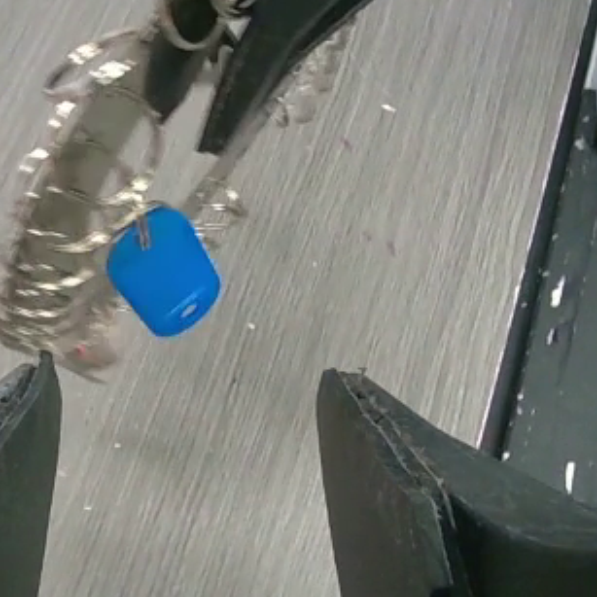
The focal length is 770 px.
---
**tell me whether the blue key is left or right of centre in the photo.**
left

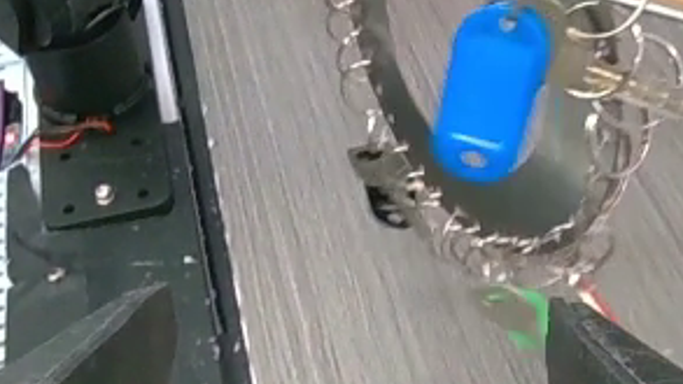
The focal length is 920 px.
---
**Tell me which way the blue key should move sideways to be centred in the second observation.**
left

